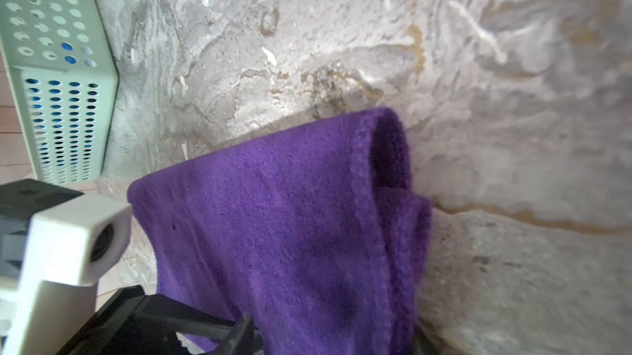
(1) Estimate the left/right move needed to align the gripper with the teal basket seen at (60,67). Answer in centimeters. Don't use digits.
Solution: Twenty-seven centimetres left.
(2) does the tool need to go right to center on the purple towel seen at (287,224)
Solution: No.
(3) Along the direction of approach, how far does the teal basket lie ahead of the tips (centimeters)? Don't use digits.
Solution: Twenty-one centimetres.
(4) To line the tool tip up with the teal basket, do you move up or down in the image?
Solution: Up.
